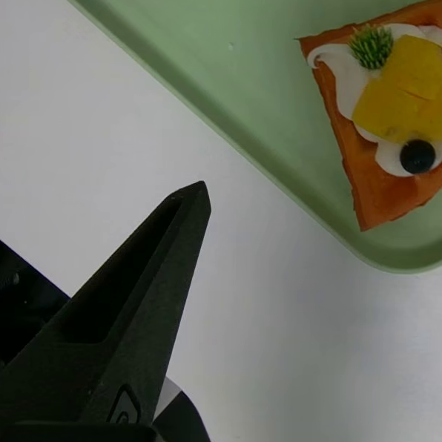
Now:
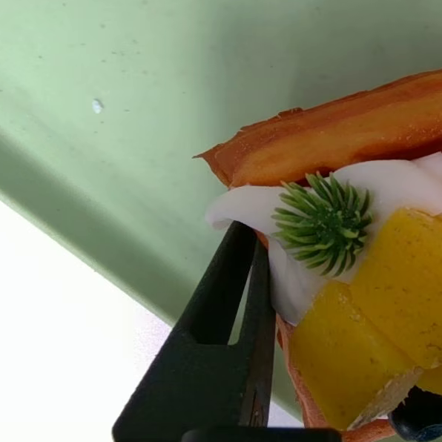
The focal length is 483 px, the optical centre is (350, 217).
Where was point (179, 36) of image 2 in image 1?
[277, 3]
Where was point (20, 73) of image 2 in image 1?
[191, 31]
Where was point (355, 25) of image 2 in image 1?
out of view
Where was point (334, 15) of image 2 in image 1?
out of view
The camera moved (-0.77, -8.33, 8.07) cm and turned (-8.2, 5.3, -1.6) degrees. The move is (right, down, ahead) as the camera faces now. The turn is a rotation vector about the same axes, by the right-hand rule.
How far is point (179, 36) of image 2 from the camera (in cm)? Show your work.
Same point in image 1: (277, 3)
Lens distortion: small
Corrected for the turn = (277, 3) rotated by (8.2, -5.3, 1.6) degrees = (230, -94)
Shift in y = -94 − 36 = -130 px
Pixels from centre = -94 − 217 = -311 px
Depth = (focal length × move down − pixels from centre × move ahead) ÷ shift = (483 × (-8.33) − (-311) × 8.07) ÷ (-130) = (-4023.39 − (-2509.77)) ÷ (-130) = -1513.62 ÷ (-130) = 11.6 cm
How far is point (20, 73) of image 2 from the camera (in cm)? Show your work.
Same point in image 1: (191, 31)
Lens distortion: too large to triangulate
Estimated depth ≈ 12.0 cm
